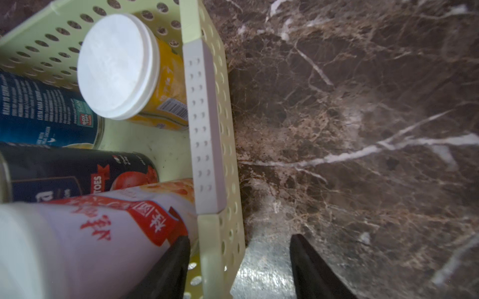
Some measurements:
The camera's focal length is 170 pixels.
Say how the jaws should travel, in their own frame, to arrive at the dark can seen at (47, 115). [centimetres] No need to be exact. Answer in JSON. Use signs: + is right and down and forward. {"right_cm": -19, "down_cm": -4, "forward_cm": 10}
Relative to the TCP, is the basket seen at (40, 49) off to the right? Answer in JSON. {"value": false}
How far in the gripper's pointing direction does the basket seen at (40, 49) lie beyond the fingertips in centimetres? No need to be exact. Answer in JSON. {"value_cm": 11}
